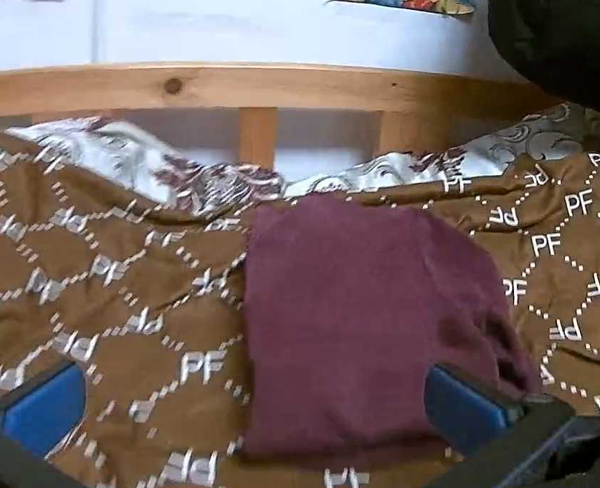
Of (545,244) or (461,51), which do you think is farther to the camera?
(461,51)

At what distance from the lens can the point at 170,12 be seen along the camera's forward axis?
2.091ft

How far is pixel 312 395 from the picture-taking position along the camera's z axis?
0.326 meters

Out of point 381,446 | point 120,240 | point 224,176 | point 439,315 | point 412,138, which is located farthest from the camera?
point 412,138

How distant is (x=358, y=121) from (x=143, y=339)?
0.440 m

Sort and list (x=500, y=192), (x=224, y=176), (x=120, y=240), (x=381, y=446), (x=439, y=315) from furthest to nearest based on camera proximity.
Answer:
1. (x=224, y=176)
2. (x=500, y=192)
3. (x=120, y=240)
4. (x=439, y=315)
5. (x=381, y=446)

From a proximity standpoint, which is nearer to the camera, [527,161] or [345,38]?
[527,161]

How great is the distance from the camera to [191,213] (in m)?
0.556

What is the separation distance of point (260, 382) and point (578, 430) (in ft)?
0.888

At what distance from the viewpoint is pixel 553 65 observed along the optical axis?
0.494 meters

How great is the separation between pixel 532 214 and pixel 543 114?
0.653 ft

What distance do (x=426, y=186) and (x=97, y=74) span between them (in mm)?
407

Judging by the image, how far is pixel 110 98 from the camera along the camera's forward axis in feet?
1.974

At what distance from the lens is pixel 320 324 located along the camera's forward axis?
36.5cm

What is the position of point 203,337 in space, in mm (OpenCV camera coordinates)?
(-79, 77, 427)

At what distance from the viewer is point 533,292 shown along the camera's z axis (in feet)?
1.634

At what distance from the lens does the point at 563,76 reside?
50.1cm

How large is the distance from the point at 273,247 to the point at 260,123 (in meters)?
0.275

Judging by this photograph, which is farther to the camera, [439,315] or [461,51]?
[461,51]

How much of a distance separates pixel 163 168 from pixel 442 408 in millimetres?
540

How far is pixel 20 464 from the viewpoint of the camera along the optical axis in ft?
0.223

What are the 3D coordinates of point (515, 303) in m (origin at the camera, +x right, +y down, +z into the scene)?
(0.213, 0.059, 0.493)

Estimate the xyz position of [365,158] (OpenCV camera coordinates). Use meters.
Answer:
(0.094, -0.120, 0.742)
